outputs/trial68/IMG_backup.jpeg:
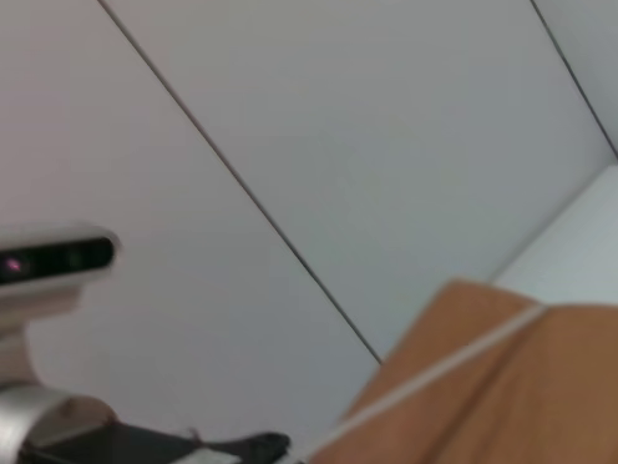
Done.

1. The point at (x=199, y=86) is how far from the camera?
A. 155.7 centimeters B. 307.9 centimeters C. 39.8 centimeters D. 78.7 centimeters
D.
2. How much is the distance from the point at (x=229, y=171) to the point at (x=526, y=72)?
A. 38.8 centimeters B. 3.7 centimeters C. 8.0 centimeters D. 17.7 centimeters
A.
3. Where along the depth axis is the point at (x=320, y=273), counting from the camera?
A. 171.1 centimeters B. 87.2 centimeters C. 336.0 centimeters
B.
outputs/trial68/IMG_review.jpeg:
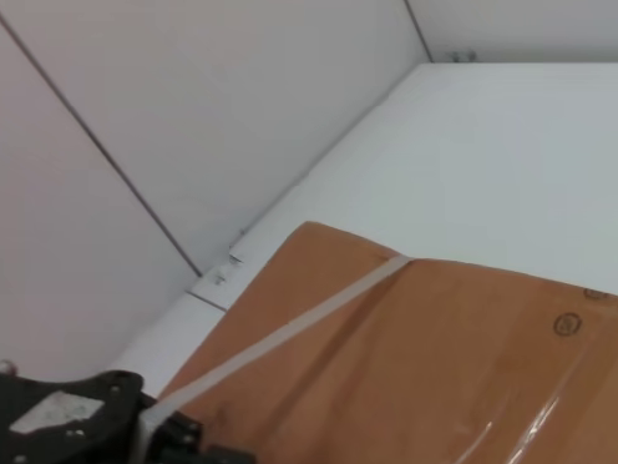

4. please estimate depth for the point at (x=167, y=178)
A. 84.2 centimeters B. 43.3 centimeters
A.
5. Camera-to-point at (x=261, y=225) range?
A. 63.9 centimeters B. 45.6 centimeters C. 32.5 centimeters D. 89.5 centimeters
D.
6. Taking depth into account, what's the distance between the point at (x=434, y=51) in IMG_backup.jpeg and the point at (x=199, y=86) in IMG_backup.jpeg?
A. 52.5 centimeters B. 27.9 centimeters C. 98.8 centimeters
B.
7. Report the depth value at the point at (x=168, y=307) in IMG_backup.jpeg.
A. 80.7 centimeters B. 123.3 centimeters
A.
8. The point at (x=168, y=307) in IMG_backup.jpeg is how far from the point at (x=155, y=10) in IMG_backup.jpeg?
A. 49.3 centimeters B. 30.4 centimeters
B.
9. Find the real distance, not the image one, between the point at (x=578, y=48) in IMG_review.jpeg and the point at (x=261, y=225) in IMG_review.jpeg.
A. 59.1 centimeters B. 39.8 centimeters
B.
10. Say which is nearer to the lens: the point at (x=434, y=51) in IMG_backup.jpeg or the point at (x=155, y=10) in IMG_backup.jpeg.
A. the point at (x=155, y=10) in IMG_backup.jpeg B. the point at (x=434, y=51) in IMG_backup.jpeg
A.
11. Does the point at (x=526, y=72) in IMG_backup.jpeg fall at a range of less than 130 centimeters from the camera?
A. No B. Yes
B.
